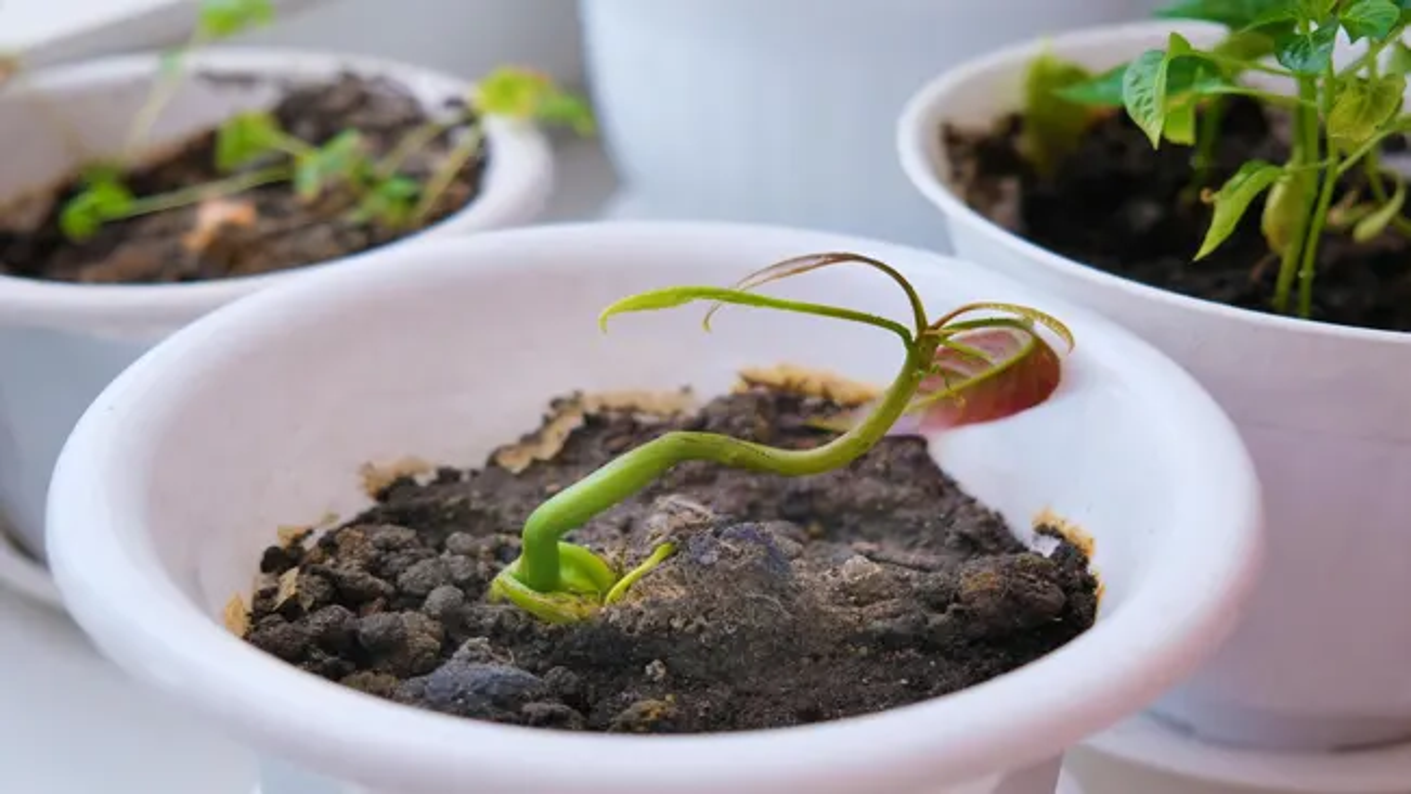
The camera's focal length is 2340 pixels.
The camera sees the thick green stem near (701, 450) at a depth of 293 millimetres.
